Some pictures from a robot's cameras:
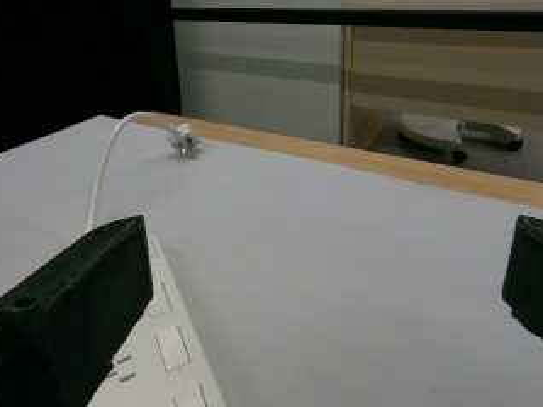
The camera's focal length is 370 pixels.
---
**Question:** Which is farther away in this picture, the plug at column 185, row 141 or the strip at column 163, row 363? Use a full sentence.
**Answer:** Measured from the camera, the farther of the plug at column 185, row 141 and the strip at column 163, row 363 is the plug.

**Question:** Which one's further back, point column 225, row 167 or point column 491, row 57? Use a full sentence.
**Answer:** As for point column 225, row 167 and point column 491, row 57, the farther away is point column 491, row 57.

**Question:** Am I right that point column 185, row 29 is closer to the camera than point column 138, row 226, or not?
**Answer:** Nope.

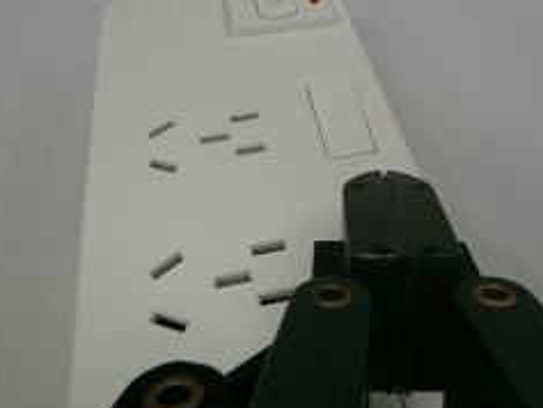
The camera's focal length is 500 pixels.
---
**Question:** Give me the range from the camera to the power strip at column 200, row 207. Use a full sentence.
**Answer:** The distance between the camera and the power strip at column 200, row 207 comes out to 12.6 centimeters.

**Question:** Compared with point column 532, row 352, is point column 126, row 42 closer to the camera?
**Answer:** Nope.

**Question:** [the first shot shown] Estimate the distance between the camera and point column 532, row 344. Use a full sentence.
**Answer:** The range from the camera to point column 532, row 344 is 22.4 centimeters.

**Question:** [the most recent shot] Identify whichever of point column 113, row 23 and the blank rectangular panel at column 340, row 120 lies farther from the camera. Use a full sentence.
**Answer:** Given point column 113, row 23 and the blank rectangular panel at column 340, row 120, the farther one from the lens is point column 113, row 23.

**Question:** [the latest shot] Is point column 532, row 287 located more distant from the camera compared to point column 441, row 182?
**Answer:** Nope.

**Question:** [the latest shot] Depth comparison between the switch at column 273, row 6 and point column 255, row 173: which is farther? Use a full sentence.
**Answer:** Checking the switch at column 273, row 6 against point column 255, row 173, the farther from the camera turns out to be the switch at column 273, row 6.

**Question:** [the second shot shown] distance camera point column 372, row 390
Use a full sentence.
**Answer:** Relative to the camera, point column 372, row 390 sits at a depth of 7.9 centimeters.

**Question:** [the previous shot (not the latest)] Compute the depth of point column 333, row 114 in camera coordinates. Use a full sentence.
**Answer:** The z-distance from the camera to point column 333, row 114 is 149.3 centimeters.

